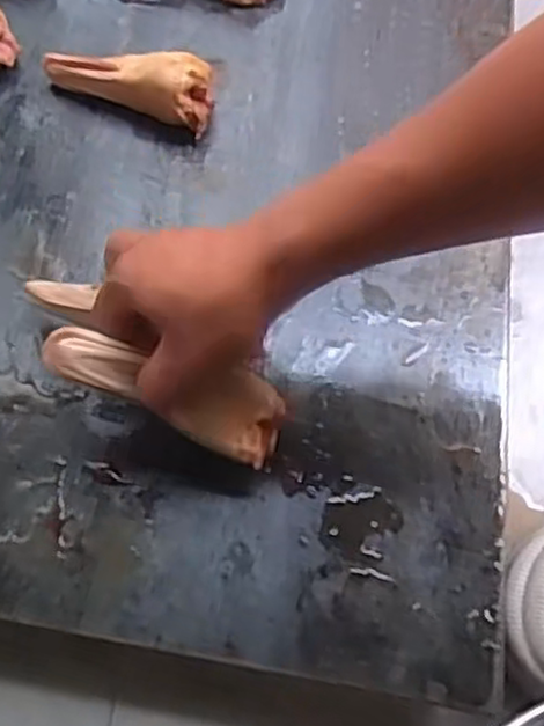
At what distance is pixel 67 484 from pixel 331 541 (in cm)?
15.0

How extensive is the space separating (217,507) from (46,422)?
0.113 metres

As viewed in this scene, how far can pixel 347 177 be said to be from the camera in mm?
354

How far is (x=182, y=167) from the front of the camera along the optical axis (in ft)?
1.874

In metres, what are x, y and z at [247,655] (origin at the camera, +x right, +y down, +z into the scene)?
(-0.013, 0.148, 0.437)

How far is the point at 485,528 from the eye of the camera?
0.470 m

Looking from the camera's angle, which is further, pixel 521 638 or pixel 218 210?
pixel 218 210

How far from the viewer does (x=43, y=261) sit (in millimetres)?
537

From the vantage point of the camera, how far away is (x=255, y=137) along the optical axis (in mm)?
582

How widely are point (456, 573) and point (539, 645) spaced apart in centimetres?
5.4

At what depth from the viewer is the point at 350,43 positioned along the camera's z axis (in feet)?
2.041

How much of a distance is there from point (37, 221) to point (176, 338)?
0.199 metres

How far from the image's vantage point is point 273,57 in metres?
0.618

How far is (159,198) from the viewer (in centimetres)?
56.1

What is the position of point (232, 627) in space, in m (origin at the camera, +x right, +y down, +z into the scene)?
(-0.021, 0.135, 0.443)

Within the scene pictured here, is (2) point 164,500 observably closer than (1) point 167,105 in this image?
Yes

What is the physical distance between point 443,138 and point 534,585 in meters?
0.258

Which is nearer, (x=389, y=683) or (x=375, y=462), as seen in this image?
(x=389, y=683)

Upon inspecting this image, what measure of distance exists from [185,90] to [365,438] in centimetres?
25.7

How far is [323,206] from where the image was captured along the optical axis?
35.9cm

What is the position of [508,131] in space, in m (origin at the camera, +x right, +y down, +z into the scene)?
(0.090, -0.088, 0.320)

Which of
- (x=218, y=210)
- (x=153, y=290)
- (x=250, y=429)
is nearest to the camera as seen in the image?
(x=153, y=290)

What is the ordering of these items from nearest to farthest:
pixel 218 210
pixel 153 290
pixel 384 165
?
pixel 384 165 → pixel 153 290 → pixel 218 210
